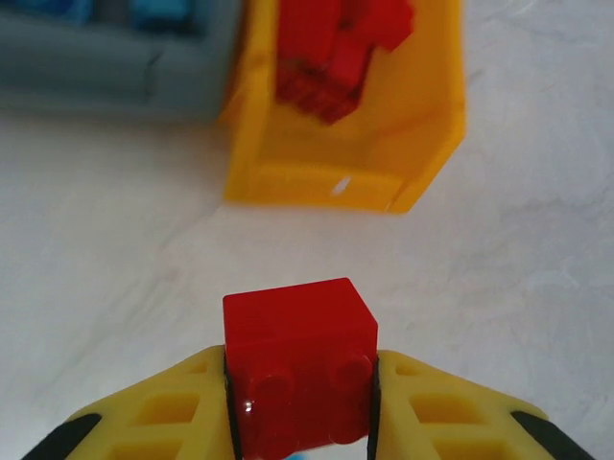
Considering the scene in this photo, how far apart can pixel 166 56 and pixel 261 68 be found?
3.9 centimetres

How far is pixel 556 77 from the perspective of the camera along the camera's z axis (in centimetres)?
36.3

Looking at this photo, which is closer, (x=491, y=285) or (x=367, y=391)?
(x=367, y=391)

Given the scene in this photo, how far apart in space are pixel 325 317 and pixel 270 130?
17.4 centimetres

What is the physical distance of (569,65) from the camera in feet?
1.218

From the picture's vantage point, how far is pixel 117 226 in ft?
0.655

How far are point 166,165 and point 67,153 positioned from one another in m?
0.048

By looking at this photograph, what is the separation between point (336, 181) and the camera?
20.7cm

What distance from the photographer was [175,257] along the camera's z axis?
21.2 centimetres

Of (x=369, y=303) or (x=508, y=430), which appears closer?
(x=508, y=430)

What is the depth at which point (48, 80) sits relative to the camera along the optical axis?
146 mm

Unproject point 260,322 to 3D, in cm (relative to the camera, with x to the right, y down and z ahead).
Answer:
(-0.9, 1.9, 7.9)

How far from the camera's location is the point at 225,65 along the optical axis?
15.9 centimetres

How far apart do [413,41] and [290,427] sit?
0.725 ft

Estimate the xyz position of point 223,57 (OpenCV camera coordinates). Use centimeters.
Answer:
(-3.3, -7.2, 15.6)

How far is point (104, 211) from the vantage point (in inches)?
7.76

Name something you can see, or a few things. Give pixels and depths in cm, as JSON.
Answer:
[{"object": "red lego", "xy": [299, 369], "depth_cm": 7.6}, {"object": "orange-yellow bin", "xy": [345, 182], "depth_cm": 20.9}]

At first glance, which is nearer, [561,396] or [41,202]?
[41,202]
